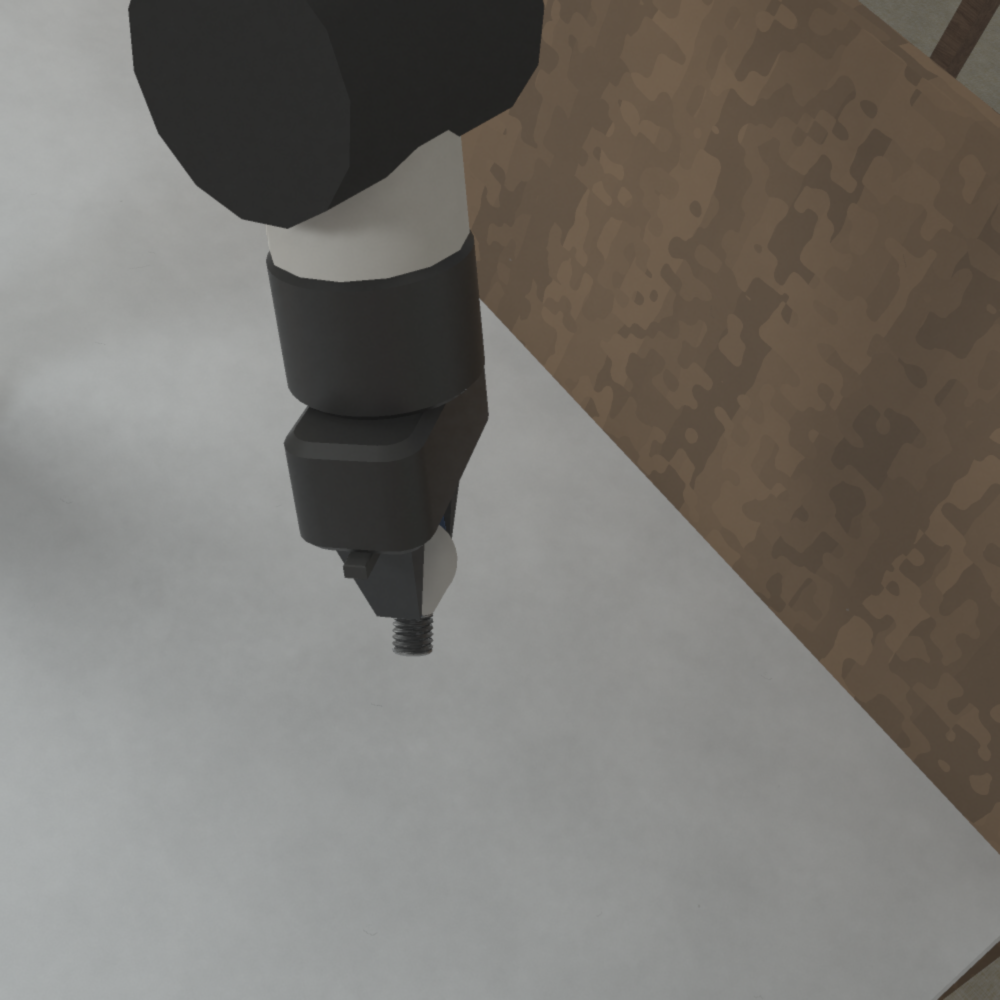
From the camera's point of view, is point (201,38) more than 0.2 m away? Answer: Yes.
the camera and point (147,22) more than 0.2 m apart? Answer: Yes.
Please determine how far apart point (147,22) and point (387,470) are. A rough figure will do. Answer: My estimate is 0.16 m.
